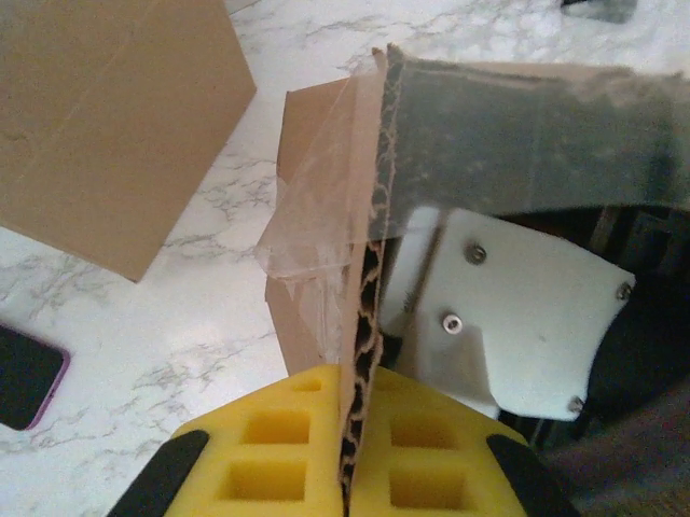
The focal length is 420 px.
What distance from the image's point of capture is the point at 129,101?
286 millimetres

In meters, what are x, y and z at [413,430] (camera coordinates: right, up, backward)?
(0.012, -0.030, -0.072)

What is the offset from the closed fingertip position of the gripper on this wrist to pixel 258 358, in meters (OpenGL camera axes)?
(-0.074, -0.057, -0.265)

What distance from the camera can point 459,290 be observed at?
0.358 feet

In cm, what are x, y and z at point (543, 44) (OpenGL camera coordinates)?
(20.7, 21.9, -43.2)

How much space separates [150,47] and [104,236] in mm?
140

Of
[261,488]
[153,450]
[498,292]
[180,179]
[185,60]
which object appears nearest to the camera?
[261,488]

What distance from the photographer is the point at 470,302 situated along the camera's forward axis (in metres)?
0.111

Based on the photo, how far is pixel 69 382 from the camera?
1.199ft

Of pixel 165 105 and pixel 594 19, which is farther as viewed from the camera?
pixel 594 19

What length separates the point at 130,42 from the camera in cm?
26.7

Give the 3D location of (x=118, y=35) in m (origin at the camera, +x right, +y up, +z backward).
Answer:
(-0.139, 0.137, -0.257)

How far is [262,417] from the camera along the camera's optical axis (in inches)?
2.79

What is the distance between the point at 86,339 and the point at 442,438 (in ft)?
1.302

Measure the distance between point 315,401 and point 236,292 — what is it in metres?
0.318

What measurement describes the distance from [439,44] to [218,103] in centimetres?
23.7

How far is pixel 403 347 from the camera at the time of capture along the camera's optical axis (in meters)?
0.113

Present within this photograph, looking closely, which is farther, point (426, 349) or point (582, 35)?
point (582, 35)

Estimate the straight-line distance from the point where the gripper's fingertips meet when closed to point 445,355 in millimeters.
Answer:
32

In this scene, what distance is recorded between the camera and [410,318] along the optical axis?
112 mm

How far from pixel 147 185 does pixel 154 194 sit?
14 mm

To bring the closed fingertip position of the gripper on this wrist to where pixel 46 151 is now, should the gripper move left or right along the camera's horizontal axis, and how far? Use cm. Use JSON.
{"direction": "left", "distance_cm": 17.6}

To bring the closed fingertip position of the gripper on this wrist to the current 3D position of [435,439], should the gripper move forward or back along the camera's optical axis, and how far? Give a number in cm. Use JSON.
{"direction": "back", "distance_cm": 2.5}

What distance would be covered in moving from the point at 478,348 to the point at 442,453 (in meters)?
0.058

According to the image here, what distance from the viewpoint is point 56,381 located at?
36.1 centimetres

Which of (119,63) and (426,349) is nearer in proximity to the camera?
(426,349)

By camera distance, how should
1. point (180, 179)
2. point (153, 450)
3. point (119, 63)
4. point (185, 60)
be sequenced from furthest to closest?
point (180, 179)
point (153, 450)
point (185, 60)
point (119, 63)
